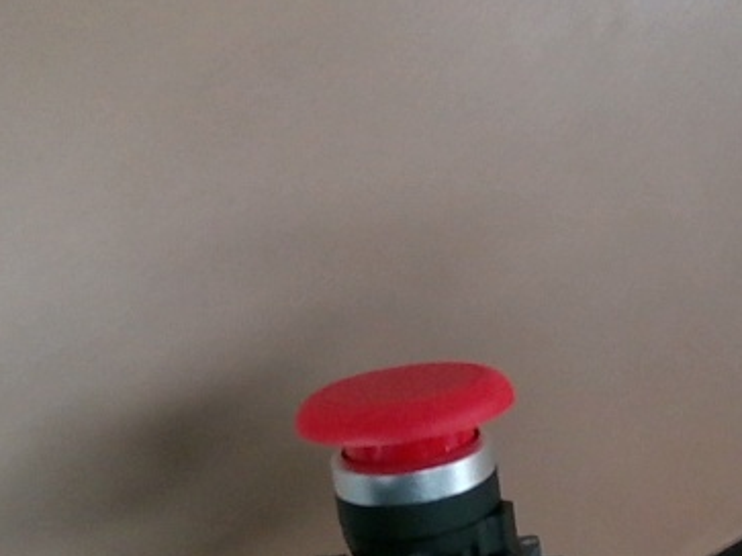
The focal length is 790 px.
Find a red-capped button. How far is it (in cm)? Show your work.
Pixel: (411, 418)
Edge pixels: (302, 436), (512, 401)
Apparent size = sqrt((512 - 302)^2 + (436 - 401)^2) = 213 px
Actual size: about 3.6 cm
Distance from the camera = focal length * actual size / apparent size = 790 * 3.6 / 213 = 13.4 cm
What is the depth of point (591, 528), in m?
0.445
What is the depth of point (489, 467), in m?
0.134
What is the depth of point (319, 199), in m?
0.396
